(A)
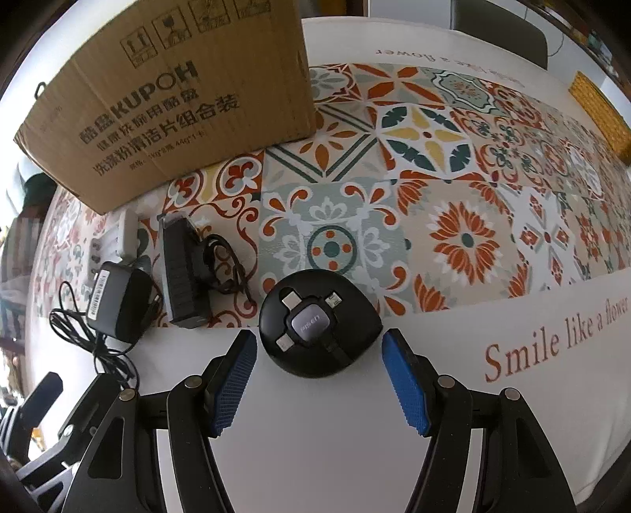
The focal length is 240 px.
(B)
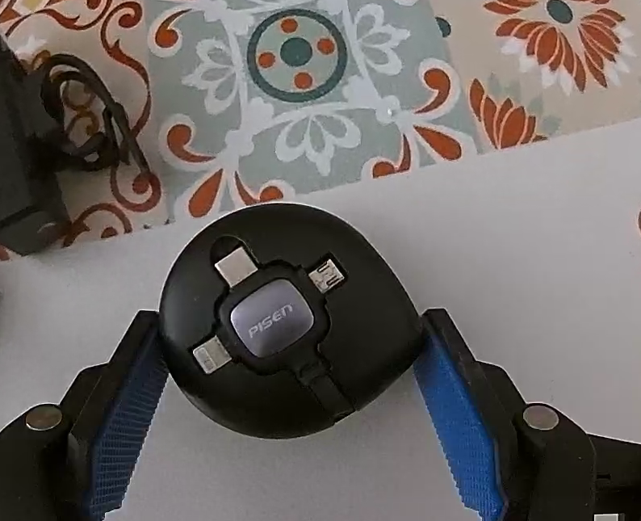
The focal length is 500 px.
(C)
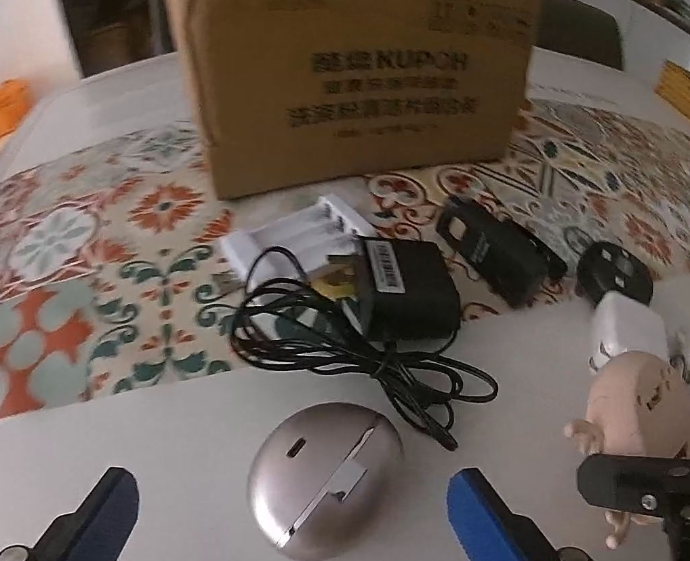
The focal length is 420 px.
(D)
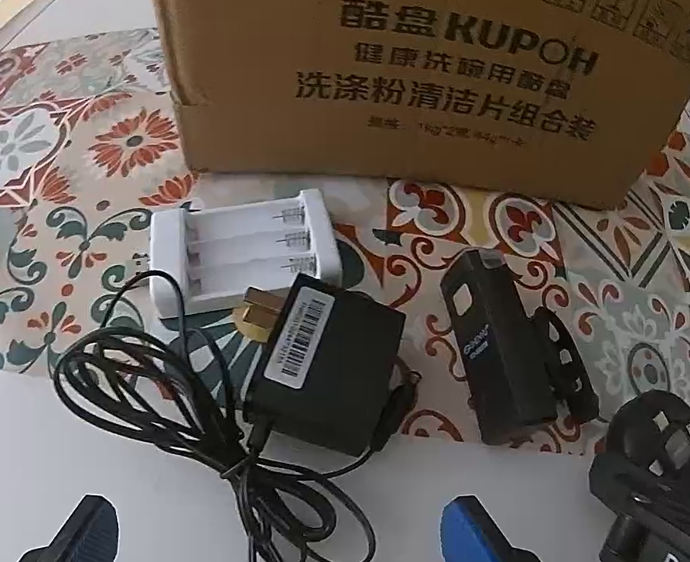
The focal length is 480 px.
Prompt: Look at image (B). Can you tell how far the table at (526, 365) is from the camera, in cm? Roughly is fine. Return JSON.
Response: {"answer_cm": 13}

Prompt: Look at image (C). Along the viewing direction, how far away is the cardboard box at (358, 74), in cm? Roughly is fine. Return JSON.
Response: {"answer_cm": 22}

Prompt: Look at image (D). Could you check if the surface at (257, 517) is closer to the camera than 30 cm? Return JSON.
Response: {"answer": true}

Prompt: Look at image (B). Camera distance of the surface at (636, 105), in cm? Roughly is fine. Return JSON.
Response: {"answer_cm": 13}

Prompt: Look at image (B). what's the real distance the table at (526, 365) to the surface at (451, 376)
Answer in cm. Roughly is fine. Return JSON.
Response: {"answer_cm": 5}

